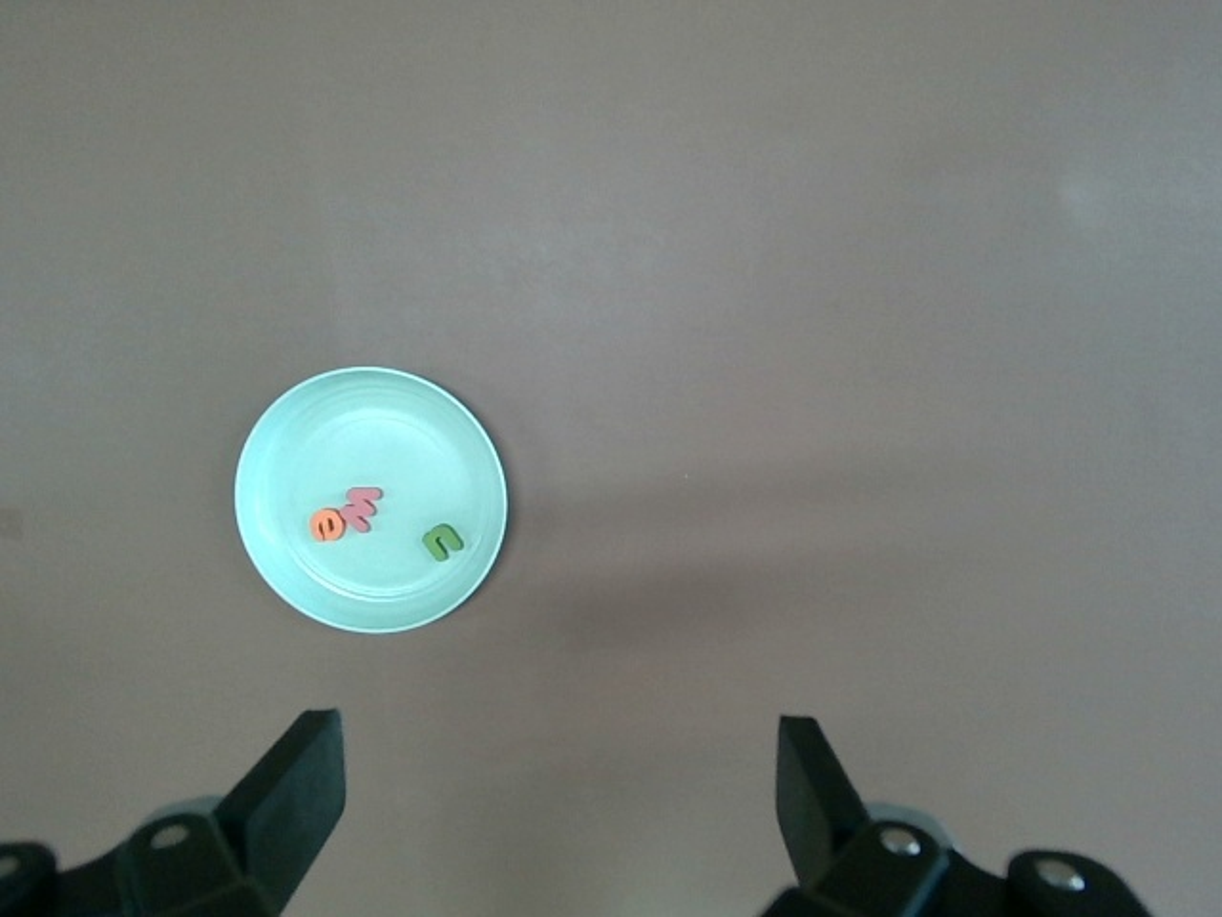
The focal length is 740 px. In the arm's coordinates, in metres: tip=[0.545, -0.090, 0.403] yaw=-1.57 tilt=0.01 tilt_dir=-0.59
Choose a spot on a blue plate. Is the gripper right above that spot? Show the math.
Blue plate: pixel (367, 562)
Where the gripper would land: (592, 484)
Error right in the picture ≈ -0.172 m
Error up in the picture ≈ -0.058 m
Picture right, in the arm's axes = (cos(yaw), sin(yaw)) = (cos(-1.57), sin(-1.57)) = (0.001, -1.000)
Picture up, in the arm's axes = (-sin(yaw), cos(yaw)) = (1.000, 0.001)
Move = error right × picture right + error up × picture up = -0.172 × (0.001, -1.000) + (-0.058) × (1.000, 0.001) = (-0.058, 0.172) m
Goal = tip + move = (0.545, -0.090) + (-0.058, 0.172) = (0.487, 0.082) m
Distance to move = √((-0.058)² + 0.172²) = 0.182 m
Lined up (within 0.02 m)? 0.182 ≥ 0.02, so no
